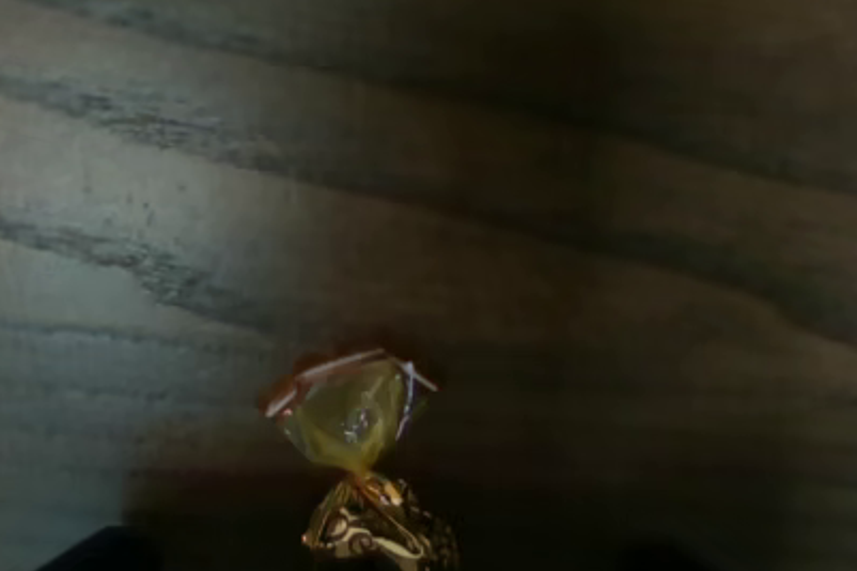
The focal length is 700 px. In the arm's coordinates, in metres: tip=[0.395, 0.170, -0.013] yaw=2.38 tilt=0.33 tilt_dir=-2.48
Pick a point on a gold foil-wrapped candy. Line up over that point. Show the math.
Gold foil-wrapped candy: pixel (355, 552)
Spot straight below the gripper: (393, 534)
Offset right in the image ~ -0.006 m
Offset up in the image ~ 0.003 m
Image right, in the arm's axes = (cos(yaw), sin(yaw)) = (cos(2.38), sin(2.38)) = (-0.724, 0.690)
Image up, in the arm's axes = (-sin(yaw), cos(yaw)) = (-0.690, -0.724)
Move = offset right * image right + offset up * image up = -0.006 * (-0.724, 0.690) + 0.003 * (-0.690, -0.724) = (0.002, -0.006) m
New position = tip + move = (0.395, 0.170) + (0.002, -0.006) = (0.397, 0.164) m
Distance to move = sqrt(0.002**2 + (-0.006)**2) = 0.006 m
Already lined up (within 0.02 m)? 0.006 < 0.02, so yes
